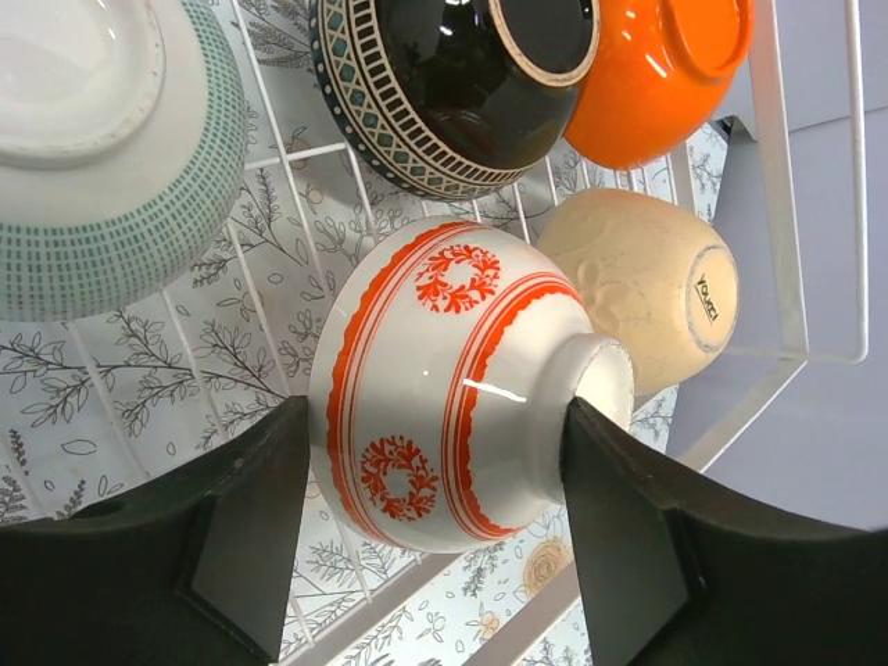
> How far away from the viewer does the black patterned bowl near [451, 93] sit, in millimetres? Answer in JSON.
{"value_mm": 174}
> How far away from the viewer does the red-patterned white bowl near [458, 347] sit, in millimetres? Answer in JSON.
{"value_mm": 133}
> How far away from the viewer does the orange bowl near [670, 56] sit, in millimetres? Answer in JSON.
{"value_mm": 229}
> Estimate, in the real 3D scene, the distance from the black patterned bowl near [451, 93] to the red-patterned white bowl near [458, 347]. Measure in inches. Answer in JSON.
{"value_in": 3.6}
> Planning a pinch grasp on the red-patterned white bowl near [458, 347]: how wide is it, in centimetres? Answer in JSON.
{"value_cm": 9.2}
